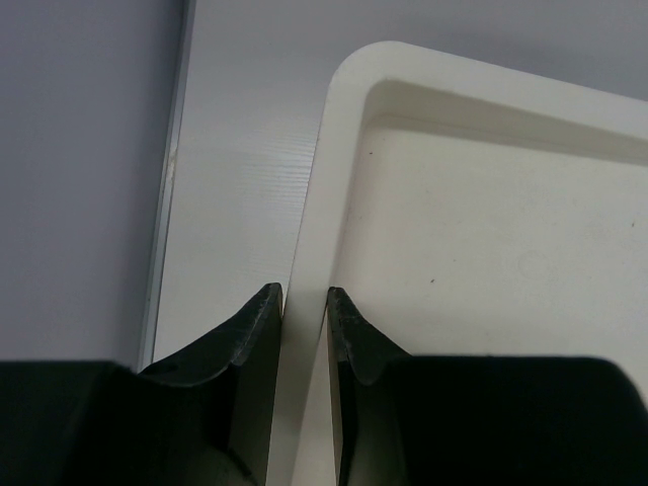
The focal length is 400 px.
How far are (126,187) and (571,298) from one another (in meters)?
0.39

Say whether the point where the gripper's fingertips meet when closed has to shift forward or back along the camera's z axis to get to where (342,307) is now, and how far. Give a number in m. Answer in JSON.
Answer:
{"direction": "back", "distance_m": 0.031}

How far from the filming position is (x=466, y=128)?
17.3cm

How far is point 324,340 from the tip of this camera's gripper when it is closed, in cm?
2.3

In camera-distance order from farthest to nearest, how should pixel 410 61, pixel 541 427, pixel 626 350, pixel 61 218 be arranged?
pixel 61 218, pixel 626 350, pixel 410 61, pixel 541 427

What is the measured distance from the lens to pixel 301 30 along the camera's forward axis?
0.43 metres

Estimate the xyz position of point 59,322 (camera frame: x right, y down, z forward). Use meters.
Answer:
(-0.220, 0.062, 0.332)

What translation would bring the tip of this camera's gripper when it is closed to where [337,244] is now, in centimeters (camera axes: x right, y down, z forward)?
(1.2, -1.9, -0.5)

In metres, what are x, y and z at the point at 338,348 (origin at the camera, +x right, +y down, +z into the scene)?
(0.005, 0.025, 0.099)

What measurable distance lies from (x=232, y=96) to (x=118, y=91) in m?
0.11

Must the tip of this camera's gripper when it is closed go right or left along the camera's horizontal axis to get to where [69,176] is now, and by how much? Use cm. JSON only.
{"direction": "left", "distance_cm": 20.1}

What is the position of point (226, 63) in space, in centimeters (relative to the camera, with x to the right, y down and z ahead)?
(-10.2, -20.5, 43.3)

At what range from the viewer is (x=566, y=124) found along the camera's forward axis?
0.16m

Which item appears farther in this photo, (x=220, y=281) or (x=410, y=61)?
(x=220, y=281)

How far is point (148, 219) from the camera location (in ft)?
1.45

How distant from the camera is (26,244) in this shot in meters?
0.29

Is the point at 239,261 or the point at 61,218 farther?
the point at 239,261

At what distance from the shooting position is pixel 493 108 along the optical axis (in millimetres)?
154

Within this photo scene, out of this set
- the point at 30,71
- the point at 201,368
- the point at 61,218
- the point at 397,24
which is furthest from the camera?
the point at 397,24

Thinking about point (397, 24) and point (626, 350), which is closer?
point (626, 350)

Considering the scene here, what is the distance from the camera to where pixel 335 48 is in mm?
425

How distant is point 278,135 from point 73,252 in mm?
229

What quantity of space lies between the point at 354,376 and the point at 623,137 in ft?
0.53

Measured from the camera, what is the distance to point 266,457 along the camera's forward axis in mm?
120

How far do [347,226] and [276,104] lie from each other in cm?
29.7

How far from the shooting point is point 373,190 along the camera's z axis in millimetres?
177

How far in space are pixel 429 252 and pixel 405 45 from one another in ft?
0.28
